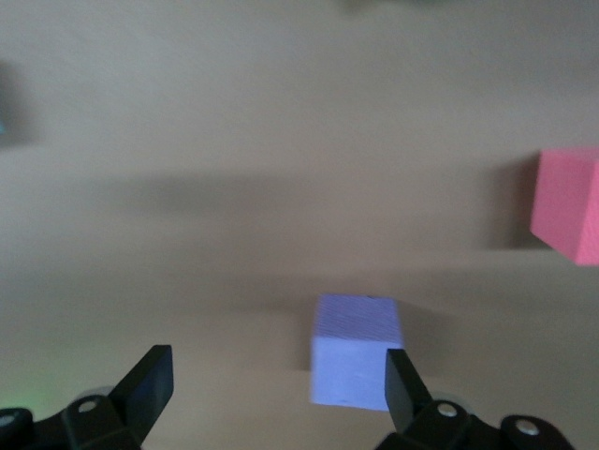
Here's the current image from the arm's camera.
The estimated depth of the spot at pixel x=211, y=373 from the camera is 0.337 m.
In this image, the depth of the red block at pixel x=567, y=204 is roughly 0.209 m.
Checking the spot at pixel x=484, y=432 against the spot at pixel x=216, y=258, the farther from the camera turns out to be the spot at pixel x=216, y=258.
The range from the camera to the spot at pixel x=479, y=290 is 0.278 m.
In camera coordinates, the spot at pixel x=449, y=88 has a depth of 0.237 m.
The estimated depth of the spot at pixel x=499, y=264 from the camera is 0.270 m.
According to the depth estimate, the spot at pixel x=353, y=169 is 0.262 m from the camera.
